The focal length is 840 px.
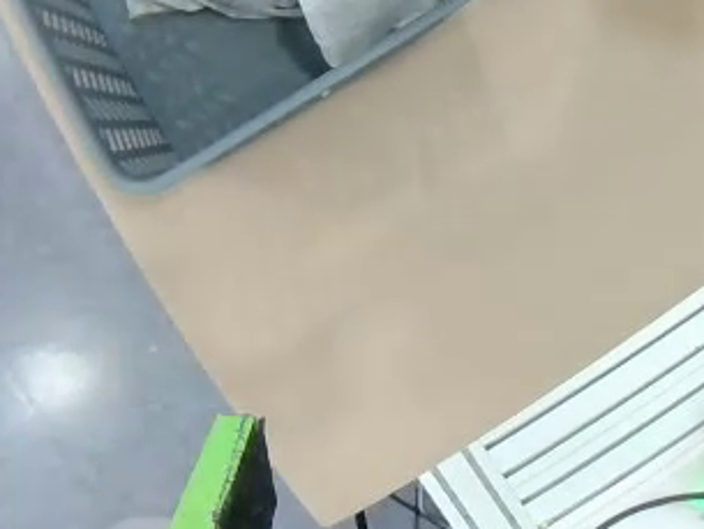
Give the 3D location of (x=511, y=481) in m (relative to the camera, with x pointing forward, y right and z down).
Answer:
(0.676, 0.128, 0.183)

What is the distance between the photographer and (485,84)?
1.630ft

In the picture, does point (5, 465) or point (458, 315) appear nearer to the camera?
point (458, 315)

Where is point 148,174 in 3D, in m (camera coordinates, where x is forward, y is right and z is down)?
(0.418, -0.104, -0.044)

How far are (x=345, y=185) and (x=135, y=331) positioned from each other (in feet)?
3.248

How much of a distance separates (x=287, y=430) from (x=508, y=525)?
25.7 centimetres

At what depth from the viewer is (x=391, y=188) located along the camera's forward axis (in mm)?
506

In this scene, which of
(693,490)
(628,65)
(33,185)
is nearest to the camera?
(628,65)

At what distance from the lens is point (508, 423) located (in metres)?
0.670

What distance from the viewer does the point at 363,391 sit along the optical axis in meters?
0.522

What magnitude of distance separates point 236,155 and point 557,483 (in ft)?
1.270

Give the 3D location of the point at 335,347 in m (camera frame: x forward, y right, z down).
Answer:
(0.519, -0.011, 0.052)

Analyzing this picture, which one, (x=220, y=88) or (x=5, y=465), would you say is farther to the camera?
(x=5, y=465)

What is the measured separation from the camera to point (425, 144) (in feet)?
1.648

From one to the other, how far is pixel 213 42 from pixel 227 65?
0.055 ft

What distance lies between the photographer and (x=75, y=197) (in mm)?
1383

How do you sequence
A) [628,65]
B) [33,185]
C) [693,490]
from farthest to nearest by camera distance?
[33,185] > [693,490] > [628,65]

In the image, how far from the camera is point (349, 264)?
1.681 feet

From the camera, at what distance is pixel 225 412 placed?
142.5 cm

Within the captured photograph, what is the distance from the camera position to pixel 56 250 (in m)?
1.396

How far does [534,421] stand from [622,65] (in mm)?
310

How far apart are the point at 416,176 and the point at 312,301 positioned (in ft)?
0.327
